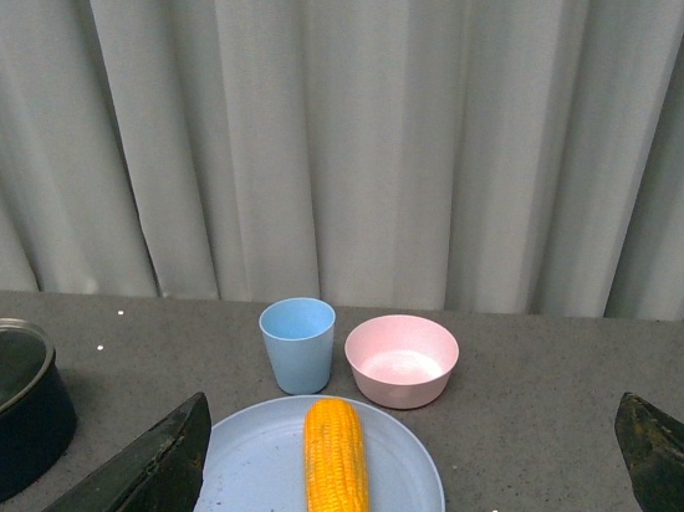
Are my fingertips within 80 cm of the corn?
yes
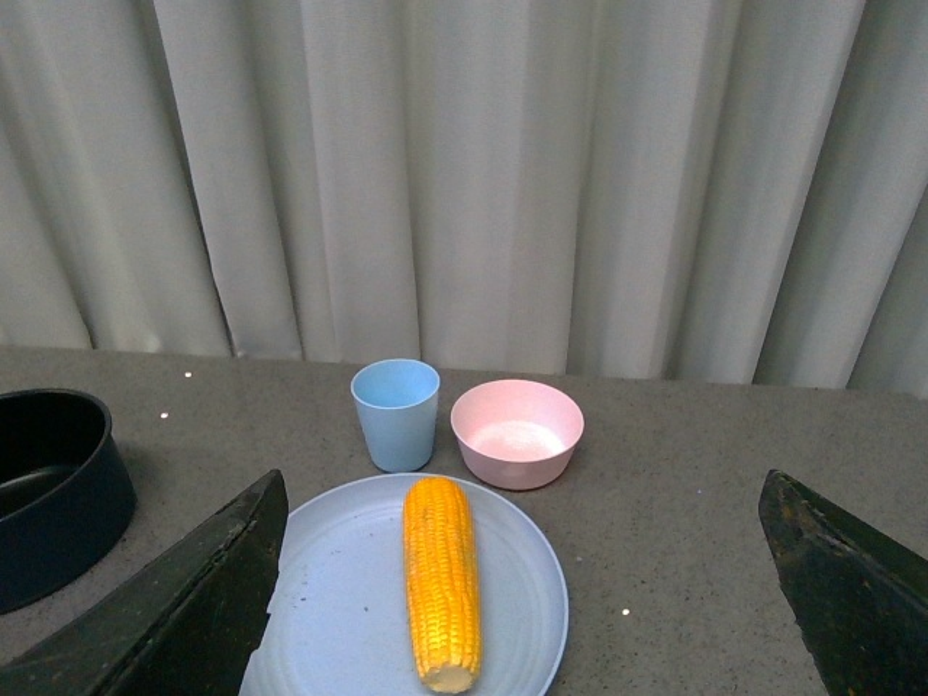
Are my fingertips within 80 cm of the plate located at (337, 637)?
yes
